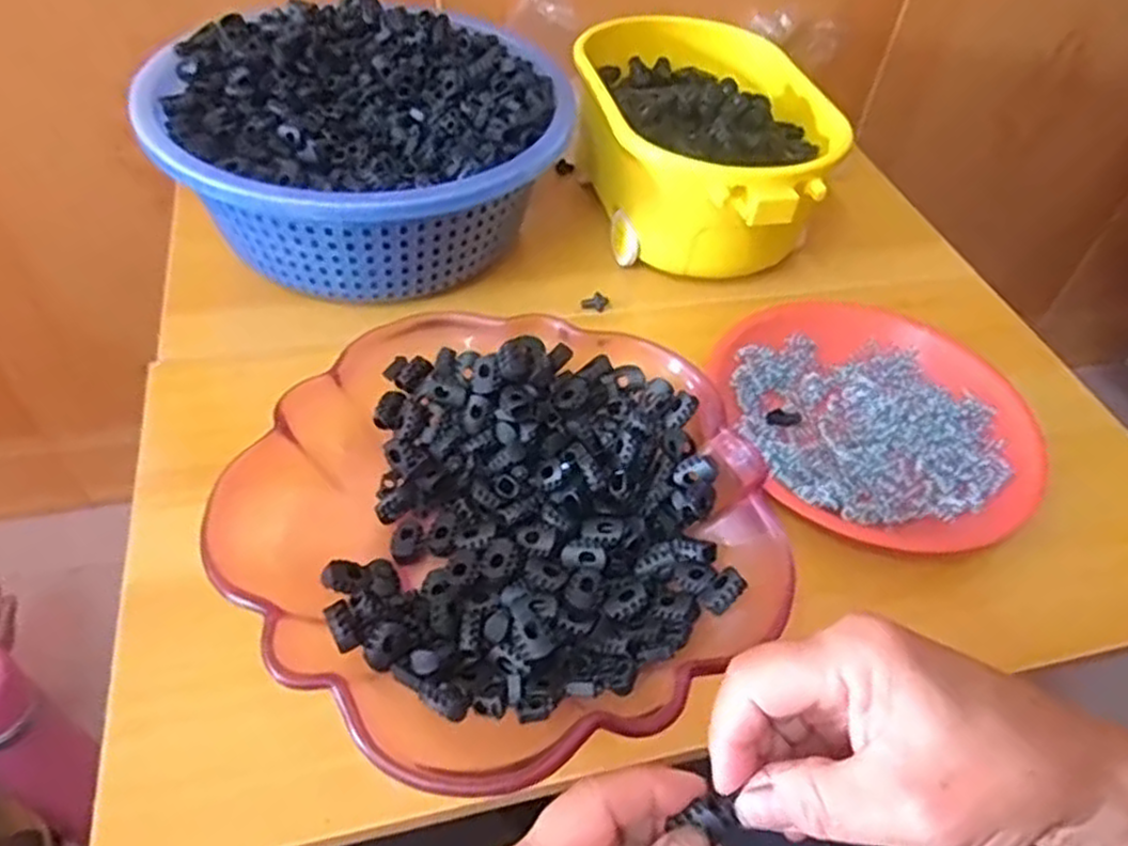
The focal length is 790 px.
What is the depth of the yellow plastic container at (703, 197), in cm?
60.5
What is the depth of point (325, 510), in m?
0.36
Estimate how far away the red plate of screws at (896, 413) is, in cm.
48.7
